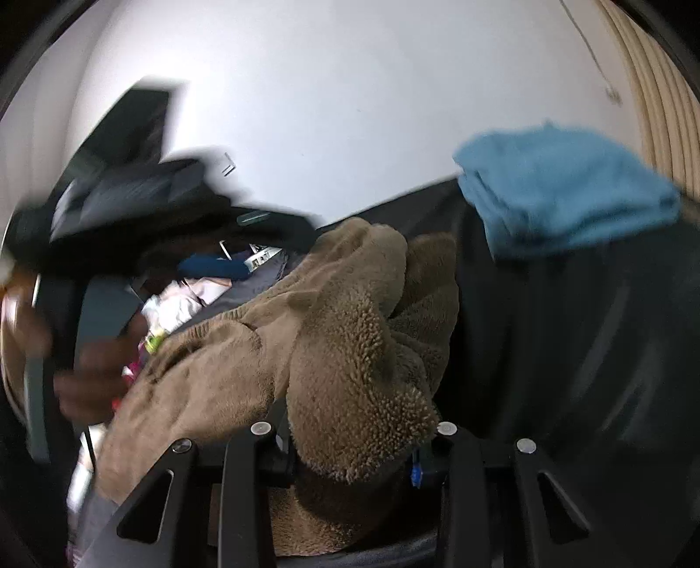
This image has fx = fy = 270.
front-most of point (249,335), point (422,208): Point (249,335).
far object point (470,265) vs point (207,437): Point (470,265).
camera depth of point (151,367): 34.5 centimetres.
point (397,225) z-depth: 37.8 centimetres.
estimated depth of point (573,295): 14.7 centimetres.
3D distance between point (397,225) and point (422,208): 5.1 centimetres.
